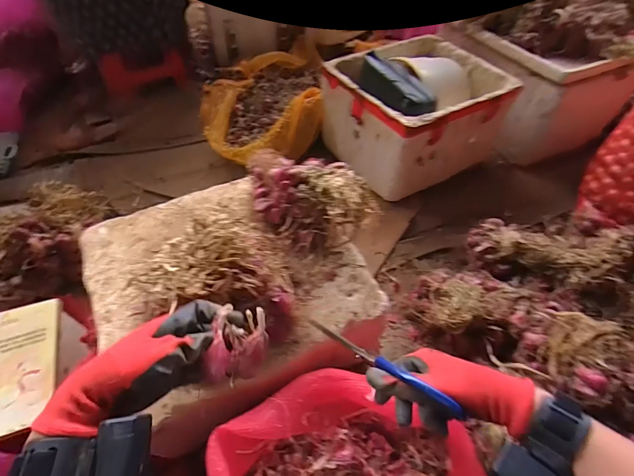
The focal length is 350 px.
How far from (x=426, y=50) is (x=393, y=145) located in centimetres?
55.6

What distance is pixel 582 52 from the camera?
1090 millimetres

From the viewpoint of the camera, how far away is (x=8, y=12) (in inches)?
57.80

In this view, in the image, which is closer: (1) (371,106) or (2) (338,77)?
(1) (371,106)

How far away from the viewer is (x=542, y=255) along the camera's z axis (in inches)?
34.65

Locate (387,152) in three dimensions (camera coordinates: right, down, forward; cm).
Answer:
(19.9, -24.3, 100.0)

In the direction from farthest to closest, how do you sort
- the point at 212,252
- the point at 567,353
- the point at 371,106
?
the point at 371,106 > the point at 567,353 > the point at 212,252

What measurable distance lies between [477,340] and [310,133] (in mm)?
849

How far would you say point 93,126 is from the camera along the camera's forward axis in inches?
54.24

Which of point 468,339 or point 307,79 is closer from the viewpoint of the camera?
point 468,339

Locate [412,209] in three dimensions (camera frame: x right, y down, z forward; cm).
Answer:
(30.5, -9.2, 112.8)

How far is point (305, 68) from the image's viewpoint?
1438mm

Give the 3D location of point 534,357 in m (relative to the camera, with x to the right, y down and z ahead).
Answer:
(0.465, 0.255, 0.744)

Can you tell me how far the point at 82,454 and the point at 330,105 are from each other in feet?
3.63

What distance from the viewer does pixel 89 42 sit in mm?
1281

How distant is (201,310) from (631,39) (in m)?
1.56

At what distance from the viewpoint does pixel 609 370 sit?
0.68 metres

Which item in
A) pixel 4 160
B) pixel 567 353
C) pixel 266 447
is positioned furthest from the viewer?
pixel 4 160

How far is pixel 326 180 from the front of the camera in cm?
59.5

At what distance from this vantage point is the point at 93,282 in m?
0.60

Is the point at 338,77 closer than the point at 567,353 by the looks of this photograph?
No

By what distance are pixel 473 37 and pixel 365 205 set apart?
1.04 metres

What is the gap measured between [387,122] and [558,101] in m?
0.61
